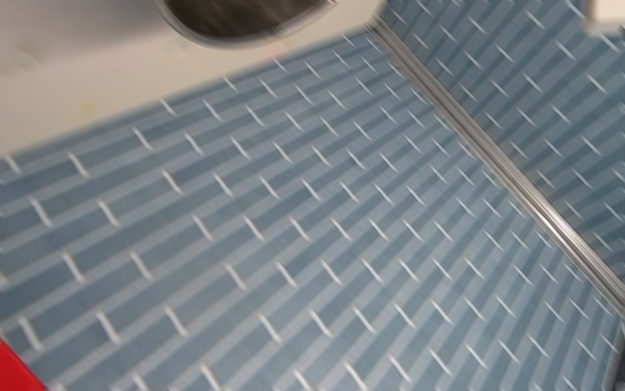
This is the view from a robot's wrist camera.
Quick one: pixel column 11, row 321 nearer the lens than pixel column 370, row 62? yes
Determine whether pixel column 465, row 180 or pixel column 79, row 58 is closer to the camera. pixel column 79, row 58
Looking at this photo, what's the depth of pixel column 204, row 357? approximately 614mm
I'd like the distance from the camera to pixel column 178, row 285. approximately 641mm
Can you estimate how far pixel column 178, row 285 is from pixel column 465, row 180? approximately 606mm
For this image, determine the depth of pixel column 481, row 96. approximately 937mm
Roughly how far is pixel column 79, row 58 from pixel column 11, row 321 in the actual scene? approximately 285mm
